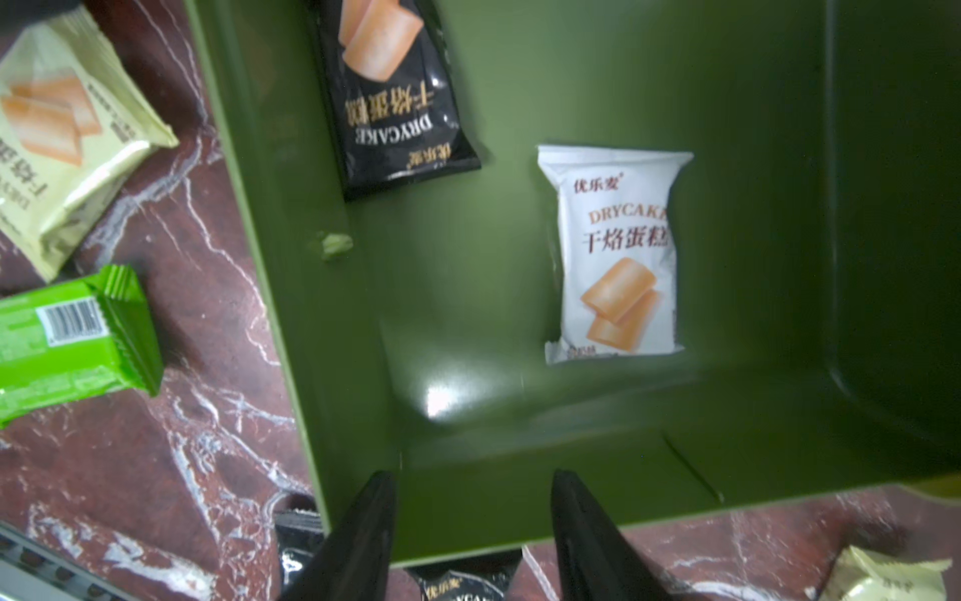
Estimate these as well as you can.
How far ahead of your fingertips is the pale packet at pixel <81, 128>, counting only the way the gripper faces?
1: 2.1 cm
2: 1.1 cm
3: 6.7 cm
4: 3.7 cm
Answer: 3
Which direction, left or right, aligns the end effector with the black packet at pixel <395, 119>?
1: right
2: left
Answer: 2
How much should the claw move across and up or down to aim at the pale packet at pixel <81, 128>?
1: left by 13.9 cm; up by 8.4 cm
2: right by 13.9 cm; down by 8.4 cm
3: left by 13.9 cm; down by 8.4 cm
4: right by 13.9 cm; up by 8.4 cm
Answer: 1
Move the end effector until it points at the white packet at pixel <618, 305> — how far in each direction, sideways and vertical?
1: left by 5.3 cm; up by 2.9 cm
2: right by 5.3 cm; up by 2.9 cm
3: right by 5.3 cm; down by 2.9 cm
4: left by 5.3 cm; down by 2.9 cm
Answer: 2
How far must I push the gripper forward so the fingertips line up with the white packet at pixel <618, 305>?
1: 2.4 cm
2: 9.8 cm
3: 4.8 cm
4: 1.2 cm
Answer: 3
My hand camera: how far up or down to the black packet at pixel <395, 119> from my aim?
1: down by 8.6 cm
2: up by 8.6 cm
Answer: 2
